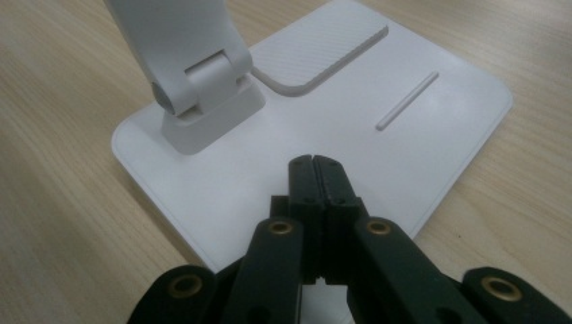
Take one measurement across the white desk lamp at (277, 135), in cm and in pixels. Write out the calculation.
Physical size: about 17.2 cm
Edge pixels: (113, 135), (489, 135)
Apparent size = 489 - 113 = 376 px
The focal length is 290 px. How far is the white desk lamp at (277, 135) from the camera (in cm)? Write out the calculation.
Depth = focal length * physical size / apparent size = 290 * 17.2 / 376 = 13.3 cm
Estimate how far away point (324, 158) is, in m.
0.100
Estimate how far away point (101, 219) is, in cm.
12.4
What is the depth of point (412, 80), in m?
0.153
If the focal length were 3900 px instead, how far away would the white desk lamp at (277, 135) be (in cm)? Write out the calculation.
Depth = focal length * physical size / apparent size = 3900 * 17.2 / 376 = 178.4 cm
